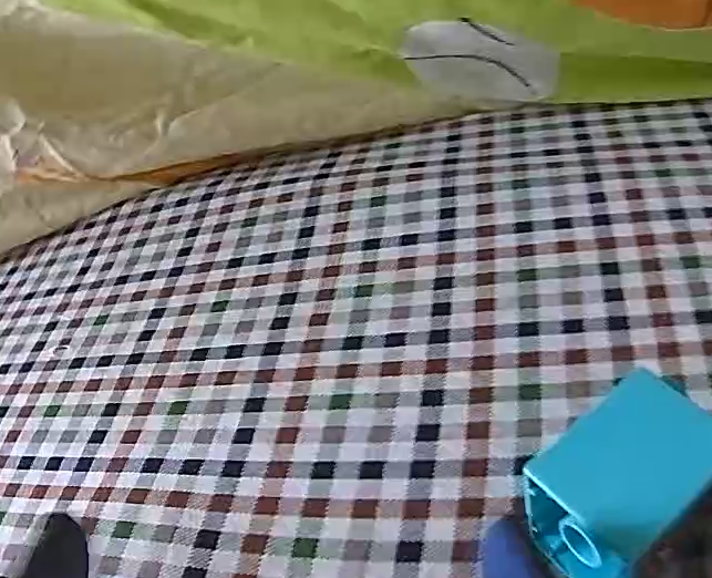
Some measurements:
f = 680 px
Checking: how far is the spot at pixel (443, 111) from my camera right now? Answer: around 11.6 inches
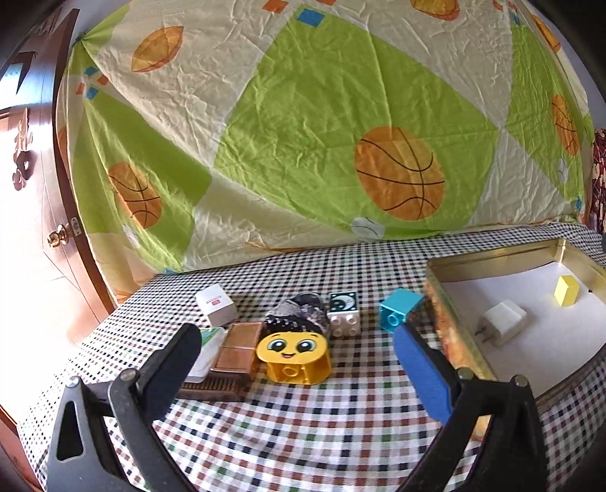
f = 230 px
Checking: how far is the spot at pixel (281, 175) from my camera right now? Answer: around 14.2 inches
